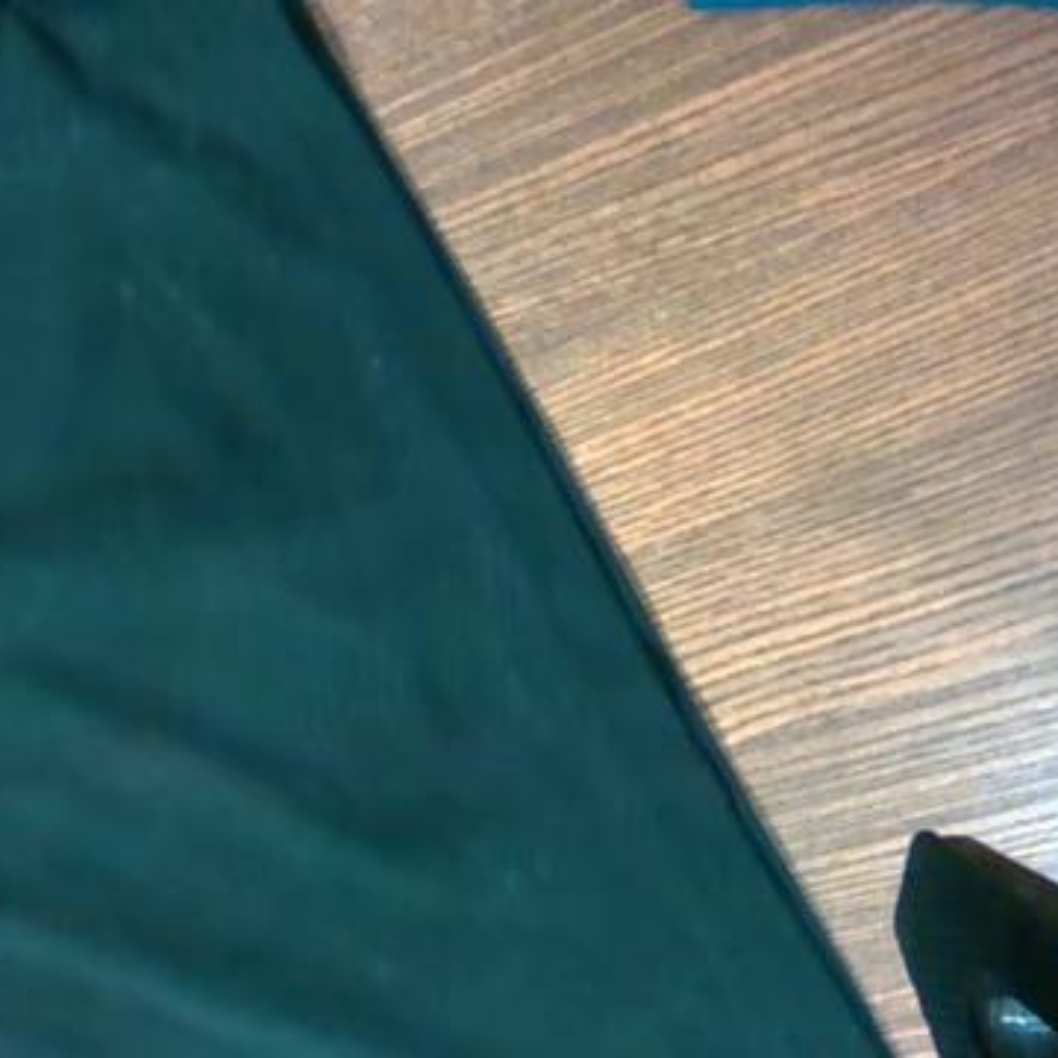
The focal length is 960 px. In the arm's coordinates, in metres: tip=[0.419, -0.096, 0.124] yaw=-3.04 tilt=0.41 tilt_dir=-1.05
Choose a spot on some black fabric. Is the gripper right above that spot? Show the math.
Black fabric: pixel (72, 545)
Going straight down, the gripper lands at: (565, 640)
Gap right in the picture ≈ -0.131 m
Gap up in the picture ≈ 0.019 m
Picture right, in the arm's axes = (cos(yaw), sin(yaw)) = (cos(-3.04), sin(-3.04)) = (-0.995, -0.101)
Picture up, in the arm's axes = (-sin(yaw), cos(yaw)) = (0.101, -0.995)
Move = gap right × picture right + gap up × picture up = -0.131 × (-0.995, -0.101) + 0.019 × (0.101, -0.995) = (0.132, -0.006) m
Target = tip + move = (0.419, -0.096) + (0.132, -0.006) = (0.551, -0.102) m
Distance to move = √(0.132² + (-0.006)²) = 0.132 m
Lined up (within 0.02 m)? 0.132 ≥ 0.02, so no
